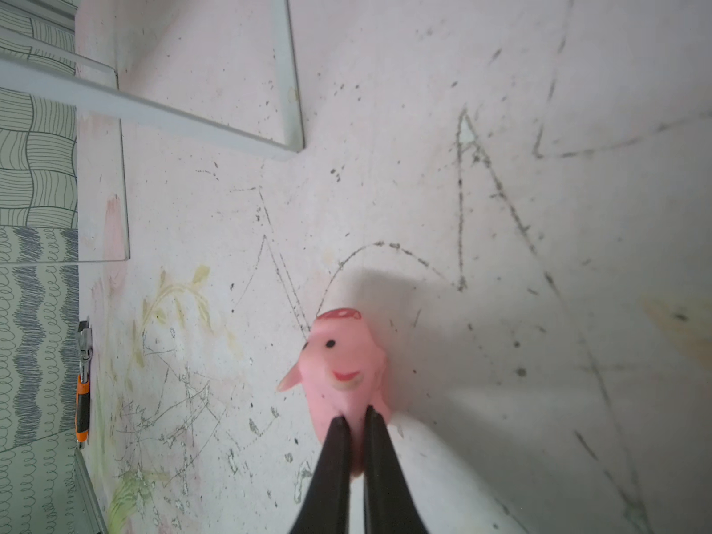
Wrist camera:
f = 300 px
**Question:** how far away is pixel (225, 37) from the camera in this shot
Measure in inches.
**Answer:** 7.0in

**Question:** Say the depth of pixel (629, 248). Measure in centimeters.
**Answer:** 6.8cm

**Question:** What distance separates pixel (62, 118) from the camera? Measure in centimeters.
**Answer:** 51.3cm

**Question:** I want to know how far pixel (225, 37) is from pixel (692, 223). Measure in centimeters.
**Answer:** 22.4cm

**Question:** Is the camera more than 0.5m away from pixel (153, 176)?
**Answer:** nope

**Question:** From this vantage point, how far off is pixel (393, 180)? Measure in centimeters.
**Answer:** 10.6cm

